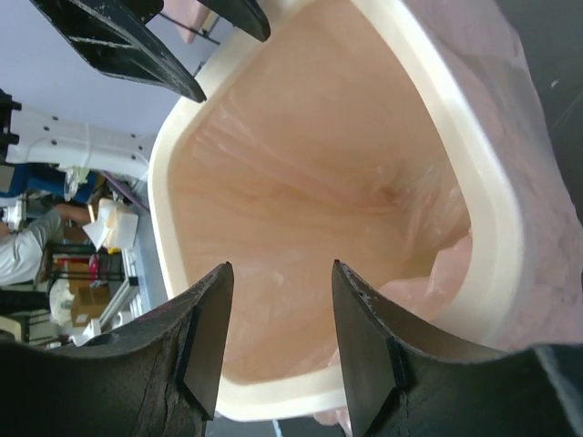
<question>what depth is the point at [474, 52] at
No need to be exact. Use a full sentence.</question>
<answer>The point at [474, 52] appears at a camera distance of 0.14 m.</answer>
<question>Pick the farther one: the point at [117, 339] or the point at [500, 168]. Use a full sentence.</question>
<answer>Seen from the camera, of the point at [117, 339] and the point at [500, 168] the further one is the point at [500, 168].</answer>
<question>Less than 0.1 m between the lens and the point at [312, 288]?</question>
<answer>no</answer>
